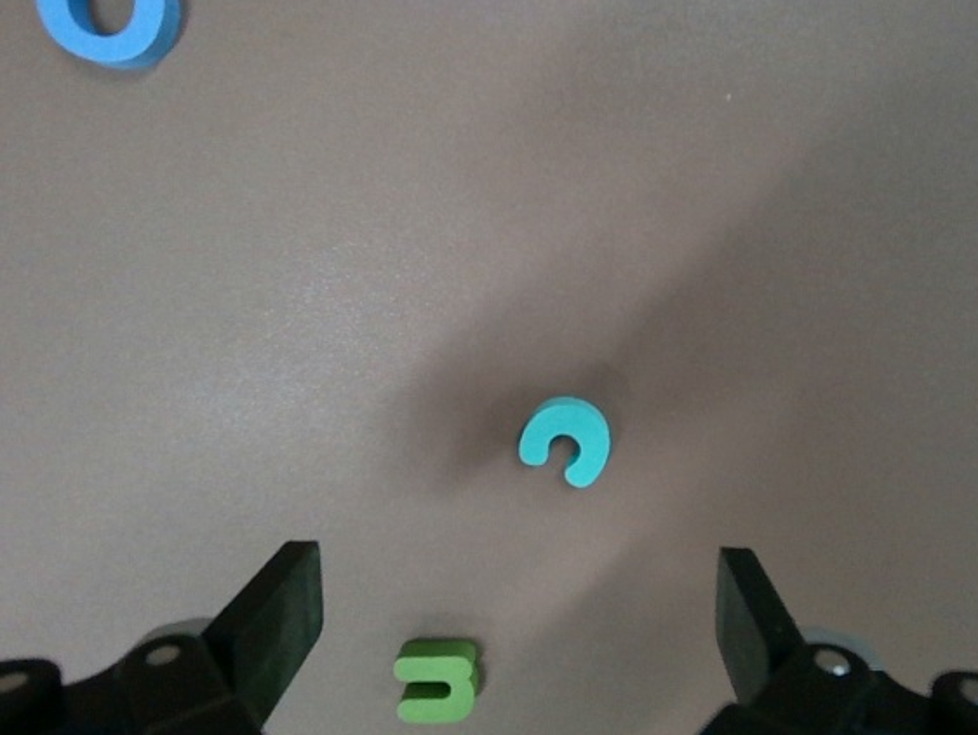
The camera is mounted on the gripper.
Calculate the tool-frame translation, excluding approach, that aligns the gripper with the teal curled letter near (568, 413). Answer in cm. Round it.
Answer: right 1; up 4
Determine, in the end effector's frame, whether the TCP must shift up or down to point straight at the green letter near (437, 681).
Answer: down
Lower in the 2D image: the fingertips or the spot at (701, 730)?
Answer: the spot at (701, 730)
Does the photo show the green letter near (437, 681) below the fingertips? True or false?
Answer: true
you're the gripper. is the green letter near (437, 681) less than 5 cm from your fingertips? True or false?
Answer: false
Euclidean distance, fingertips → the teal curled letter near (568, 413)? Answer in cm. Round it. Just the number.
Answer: 5
